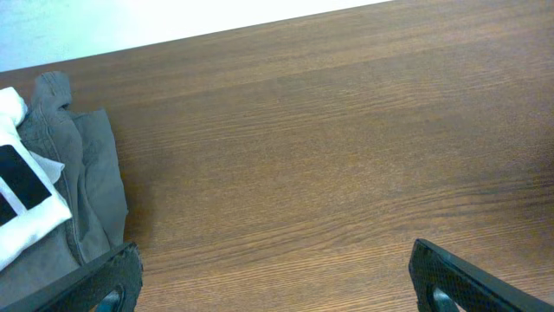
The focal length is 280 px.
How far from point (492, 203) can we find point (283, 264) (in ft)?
0.831

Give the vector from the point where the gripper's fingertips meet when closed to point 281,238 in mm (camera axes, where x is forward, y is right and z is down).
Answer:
(229, 5, 61)

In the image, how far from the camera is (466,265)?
7.3 cm

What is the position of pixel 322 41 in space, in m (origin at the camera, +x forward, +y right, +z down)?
(0.491, 0.077, -0.202)

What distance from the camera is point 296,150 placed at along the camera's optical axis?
38.4 cm

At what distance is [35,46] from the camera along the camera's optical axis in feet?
1.636

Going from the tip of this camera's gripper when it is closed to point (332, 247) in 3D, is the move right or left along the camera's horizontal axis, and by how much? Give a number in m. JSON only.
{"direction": "right", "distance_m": 0.062}

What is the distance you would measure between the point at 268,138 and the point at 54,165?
0.250 meters

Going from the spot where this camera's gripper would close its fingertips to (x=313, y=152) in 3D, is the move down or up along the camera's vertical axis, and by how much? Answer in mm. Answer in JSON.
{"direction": "up", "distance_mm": 39}

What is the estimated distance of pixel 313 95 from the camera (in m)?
0.430

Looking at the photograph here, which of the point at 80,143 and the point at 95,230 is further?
the point at 80,143

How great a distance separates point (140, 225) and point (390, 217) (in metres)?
0.303

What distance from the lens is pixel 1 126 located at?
0.292 metres

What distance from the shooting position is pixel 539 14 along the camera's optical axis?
0.479m

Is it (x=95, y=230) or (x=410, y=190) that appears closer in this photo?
(x=95, y=230)

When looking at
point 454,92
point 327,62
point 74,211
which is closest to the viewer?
point 74,211

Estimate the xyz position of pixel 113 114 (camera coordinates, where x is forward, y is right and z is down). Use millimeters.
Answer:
(446, -263, -67)

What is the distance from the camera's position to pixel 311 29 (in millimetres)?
510

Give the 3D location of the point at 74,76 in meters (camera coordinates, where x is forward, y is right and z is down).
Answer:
(0.504, -0.370, -0.145)

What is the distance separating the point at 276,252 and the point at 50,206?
0.224 metres

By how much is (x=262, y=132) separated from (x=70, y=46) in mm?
409

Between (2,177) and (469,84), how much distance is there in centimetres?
57.9

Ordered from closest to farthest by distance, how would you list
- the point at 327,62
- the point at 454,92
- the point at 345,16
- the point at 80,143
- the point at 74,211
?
the point at 74,211
the point at 80,143
the point at 454,92
the point at 327,62
the point at 345,16

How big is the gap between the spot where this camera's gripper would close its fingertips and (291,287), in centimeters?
22.8

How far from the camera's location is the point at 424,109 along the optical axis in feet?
1.312

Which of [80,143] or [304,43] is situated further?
[304,43]

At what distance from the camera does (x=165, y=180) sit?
37.7 centimetres
